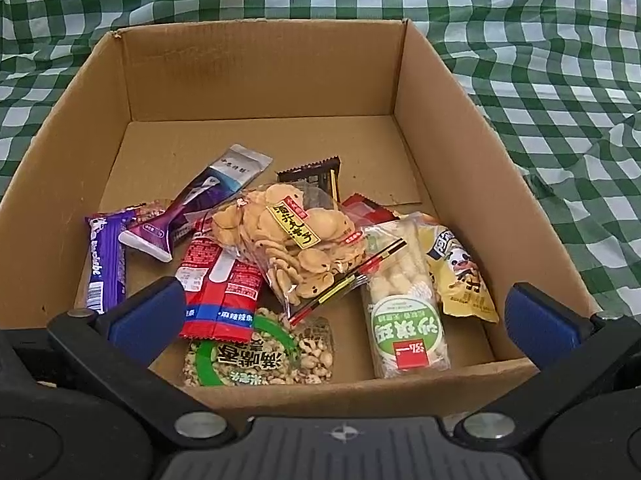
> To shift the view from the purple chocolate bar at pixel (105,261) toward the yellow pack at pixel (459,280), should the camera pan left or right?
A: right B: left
A: right
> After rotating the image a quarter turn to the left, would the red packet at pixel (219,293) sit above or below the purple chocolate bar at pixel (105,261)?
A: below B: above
B: above
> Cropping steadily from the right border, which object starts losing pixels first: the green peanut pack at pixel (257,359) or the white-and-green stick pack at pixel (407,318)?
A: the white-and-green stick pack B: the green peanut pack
A: the white-and-green stick pack
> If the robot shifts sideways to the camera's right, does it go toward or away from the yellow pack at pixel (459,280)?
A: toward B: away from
A: toward
